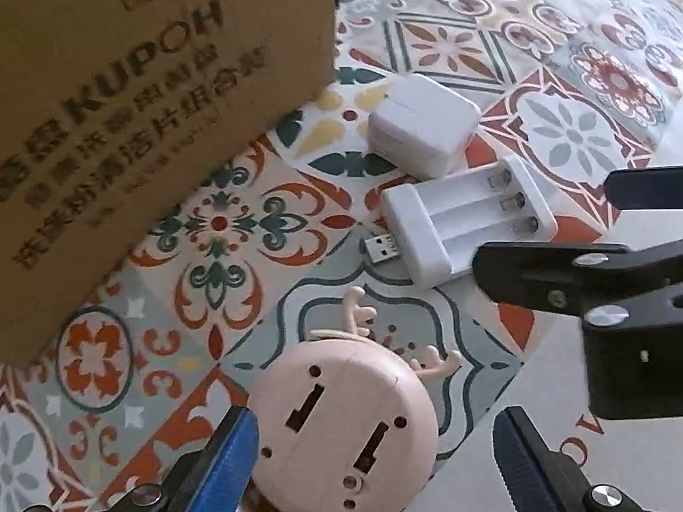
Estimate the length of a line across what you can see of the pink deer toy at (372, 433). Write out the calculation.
True size ~ 6.9 cm
Opposite edges: (268, 366), (432, 473)
Size in pixels = sqrt((432 - 268)**2 + (473 - 366)**2) = 196 px
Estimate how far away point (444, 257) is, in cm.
17.3
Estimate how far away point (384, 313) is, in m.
0.182
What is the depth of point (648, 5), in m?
0.297
